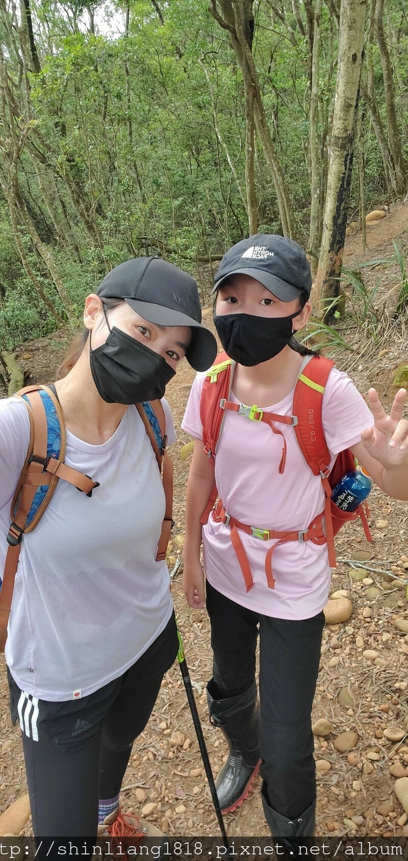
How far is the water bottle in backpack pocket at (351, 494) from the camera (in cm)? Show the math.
Endpoints: (366, 475), (336, 506)
True size ~ 15.0 cm
Apparent size = sqrt((366 - 336)**2 + (506 - 475)**2) = 43 px
Focal length ~ 480 px
Depth = focal length * true size / apparent size = 480 * 15.0 / 43 = 167.4 cm
